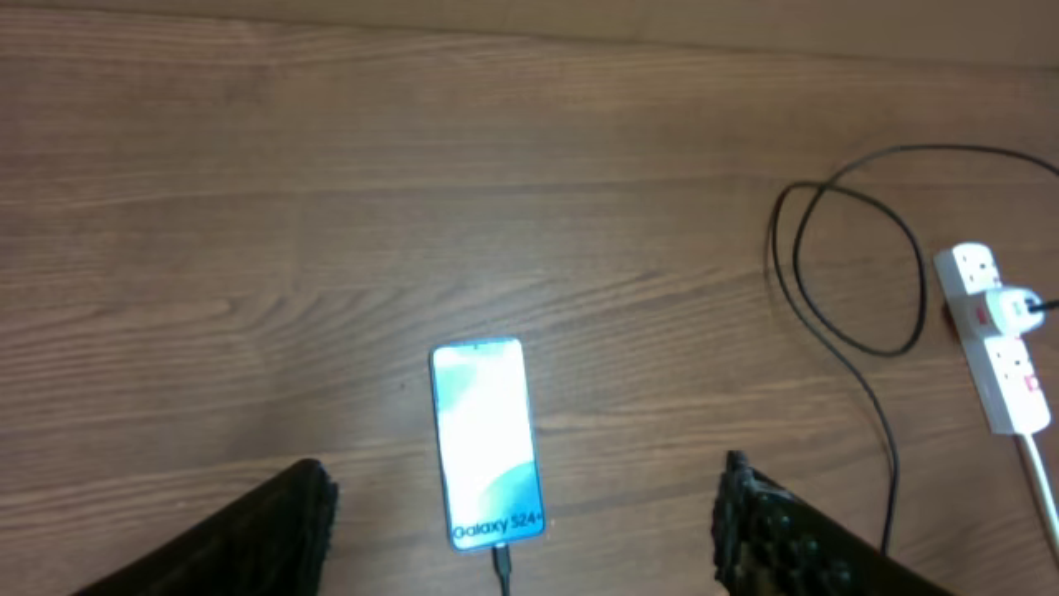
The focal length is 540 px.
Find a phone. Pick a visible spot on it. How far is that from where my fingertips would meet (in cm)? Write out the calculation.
Where the fingertips would meet: pixel (525, 489), depth ≈ 9.5 cm
Phone: pixel (490, 474), depth ≈ 42.4 cm
Ahead = object depth - fingertip depth = 42.4 - 9.5 = 32.9 cm
Right of the fingertips ≈ -3.1 cm
Down from the fingertips ≈ 10.4 cm
Distance = sqrt(ahead^2 + right^2 + down^2) = sqrt(32.9^2 + (-3.1)^2 + 10.4^2) = 34.6 cm
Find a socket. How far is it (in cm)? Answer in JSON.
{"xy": [968, 272], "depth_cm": 58.4}
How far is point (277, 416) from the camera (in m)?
0.403
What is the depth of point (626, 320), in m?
0.495
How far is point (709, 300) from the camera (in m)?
0.523
